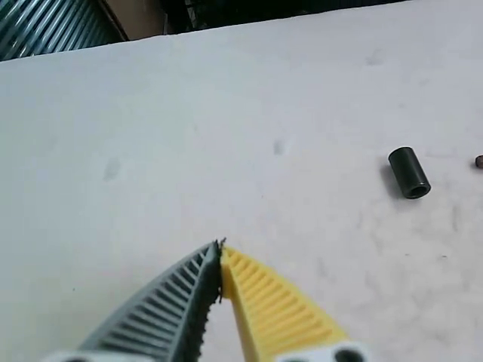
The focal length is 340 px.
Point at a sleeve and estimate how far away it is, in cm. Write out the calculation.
Position in the image: (409, 173)
Opposite edges: (396, 149), (420, 197)
Apparent size = √((420 - 396)² + (197 - 149)²) = 54 px
Physical size ≈ 3.8 cm
Depth = focal length × physical size / apparent size = 340 × 3.8 / 54 = 23.9 cm
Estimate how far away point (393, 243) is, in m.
0.219
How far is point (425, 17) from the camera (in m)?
0.350
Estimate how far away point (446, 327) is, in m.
0.187
